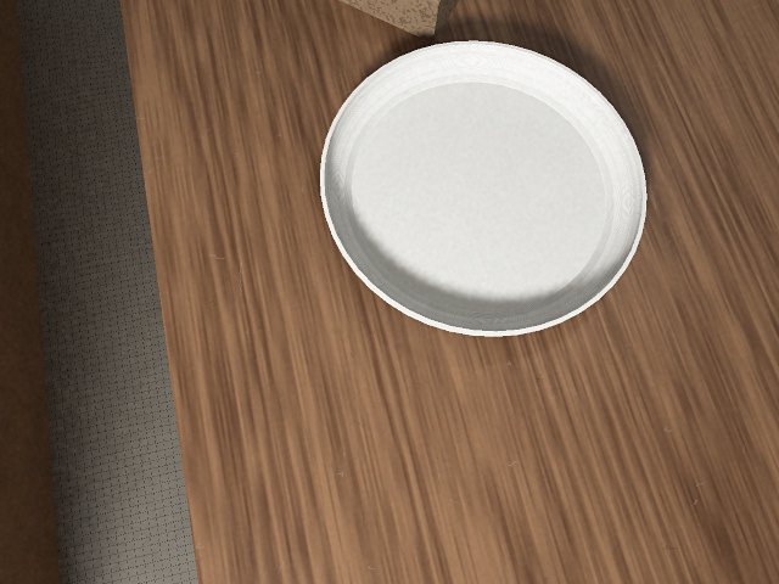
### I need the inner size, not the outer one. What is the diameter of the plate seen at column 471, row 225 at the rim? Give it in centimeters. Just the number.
20

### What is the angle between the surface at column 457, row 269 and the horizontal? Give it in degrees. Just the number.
0

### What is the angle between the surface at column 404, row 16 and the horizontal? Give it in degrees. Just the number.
90

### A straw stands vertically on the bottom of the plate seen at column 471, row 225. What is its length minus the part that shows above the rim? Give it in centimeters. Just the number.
2

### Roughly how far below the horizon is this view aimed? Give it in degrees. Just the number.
72

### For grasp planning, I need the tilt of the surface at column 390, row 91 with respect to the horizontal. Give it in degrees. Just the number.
35

